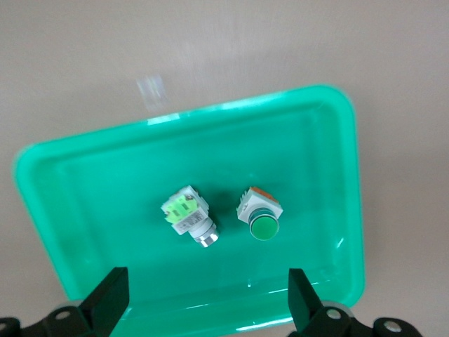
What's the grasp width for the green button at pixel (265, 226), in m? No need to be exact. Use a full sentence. From the image, the width of the green button at pixel (265, 226) is estimated at 0.03 meters.
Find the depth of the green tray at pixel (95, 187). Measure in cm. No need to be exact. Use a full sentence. The green tray at pixel (95, 187) has a depth from the camera of 30 centimeters.
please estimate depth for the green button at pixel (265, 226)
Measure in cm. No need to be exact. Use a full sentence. Relative to the camera, the green button at pixel (265, 226) sits at a depth of 26 centimeters.
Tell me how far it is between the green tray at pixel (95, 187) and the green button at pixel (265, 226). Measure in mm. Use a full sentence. Measured in 3D, the distance from the green tray at pixel (95, 187) to the green button at pixel (265, 226) is 189 millimeters.
